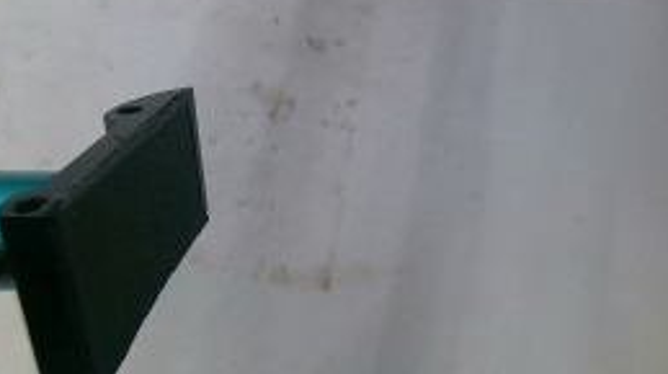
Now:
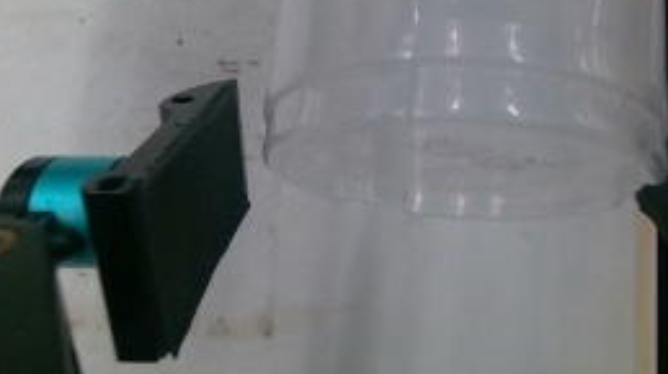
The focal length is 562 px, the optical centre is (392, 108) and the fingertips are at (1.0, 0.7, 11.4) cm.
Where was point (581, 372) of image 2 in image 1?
[635, 368]
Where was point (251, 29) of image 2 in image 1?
[339, 15]
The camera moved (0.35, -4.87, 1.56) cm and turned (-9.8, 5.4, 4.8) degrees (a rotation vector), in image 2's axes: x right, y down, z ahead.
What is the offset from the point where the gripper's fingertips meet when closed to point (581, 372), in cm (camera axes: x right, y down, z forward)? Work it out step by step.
Match in image 1: (635, 368)
Lens distortion: small
Without the rotation = (635, 368) rotated by (9.8, -5.4, -4.8) degrees = (578, 235)
Disparity in y = 235 − 372 = -137 px
Pixels from centre = 235 − 108 = 127 px
Depth = (focal length × move down − pixels from centre × move ahead) / disparity = (562 × (-4.87) − 127 × 1.56) / (-137) = (-2736.94 − 198.12) / (-137) = -2935.06 / (-137) = 21.4 cm
Right of the camera = (x − centre x) × depth / focal length = (581 − 392) × 21.4 / 562 = 7.2 cm
Down from the camera = (y − centre y) × depth / focal length = (372 − 108) × 21.4 / 562 = 10.1 cm
Offset = (right, down, depth) − fingertips = (7.2, 10.1, 21.4) − (1.0, 0.7, 11.4) = (6.2, 9.4, 10.0) cm
Between the fingers? no
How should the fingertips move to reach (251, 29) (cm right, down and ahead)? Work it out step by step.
Match in image 1: (339, 15)
Lens distortion: small
Without the rotation = (339, 15) rotated by (9.8, -5.4, -4.8) degrees = (269, -82)
Disparity in y = -82 − 29 = -111 px
Pixels from centre = -82 − 108 = -190 px
Depth = (focal length × move down − pixels from centre × move ahead) / disparity = (562 × (-4.87) − (-190) × 1.56) / (-111) = (-2736.94 − (-296.4)) / (-111) = -2440.54 / (-111) = 22.0 cm
Right of the camera = (x − centre x) × depth / focal length = (251 − 392) × 22.0 / 562 = -5.5 cm
Down from the camera = (y − centre y) × depth / focal length = (29 − 108) × 22.0 / 562 = -3.1 cm
Offset = (right, down, depth) − fingertips = (-5.5, -3.1, 22.0) − (1.0, 0.7, 11.4) = (-6.5, -3.8, 10.6) cm
Between the fingers? no
